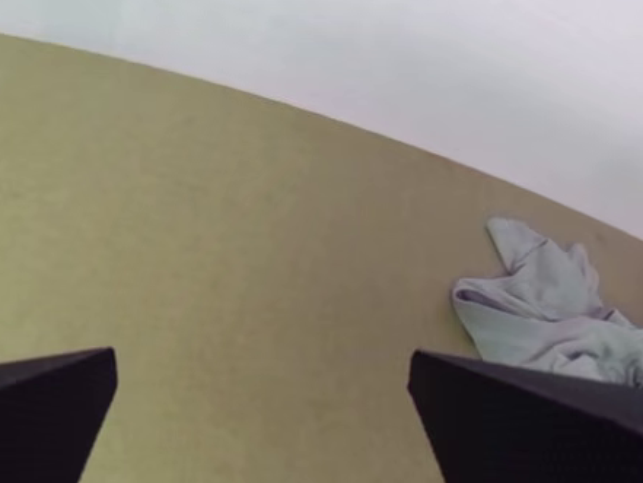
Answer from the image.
Q: Point 330,99 or point 59,73, which one's closer?
A: Point 59,73
Q: How much farther than point 334,378 is point 451,62 from the camera, in cm?
A: Around 13.7 centimeters
Q: Camera-to-point 541,241 range, in cm?
A: Around 59.1 centimeters
Q: Compared with point 350,6, is point 417,197 farther from the camera? (yes/no)
A: Yes
Q: Tell me the distance between point 541,241 and point 330,99. In cm, please.
A: Around 31.3 centimeters
Q: How far off is point 59,73 from point 334,378, in cm?
A: Around 36.4 centimeters
Q: Estimate, in the real 3D scene, the distance from point 350,6 to point 417,197. In cm, please.
A: Around 20.6 centimeters
